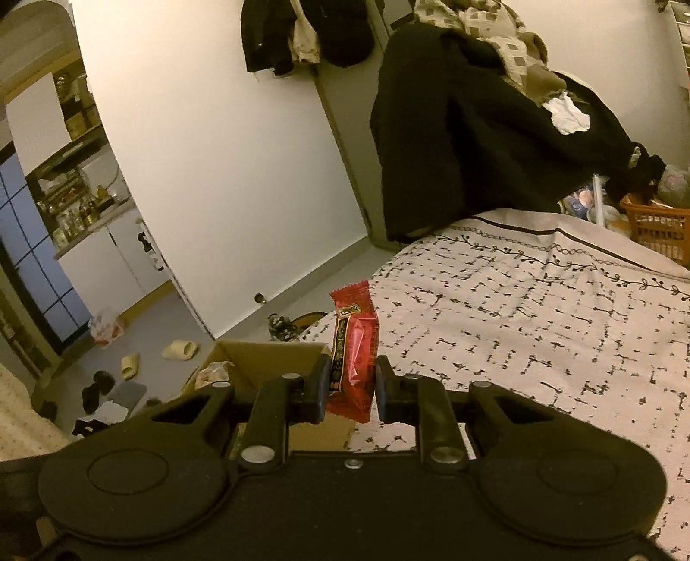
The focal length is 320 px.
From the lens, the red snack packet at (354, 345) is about 13.5 cm away.
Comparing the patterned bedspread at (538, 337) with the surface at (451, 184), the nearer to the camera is the patterned bedspread at (538, 337).
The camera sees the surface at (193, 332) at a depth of 154.1 cm.
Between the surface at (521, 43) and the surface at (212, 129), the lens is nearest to the surface at (521, 43).
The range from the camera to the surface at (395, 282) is 47.1 cm.
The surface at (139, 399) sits 119.6 cm from the camera.
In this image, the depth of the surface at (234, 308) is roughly 134.6 cm.
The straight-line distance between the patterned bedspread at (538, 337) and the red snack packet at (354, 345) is 25.0 cm.
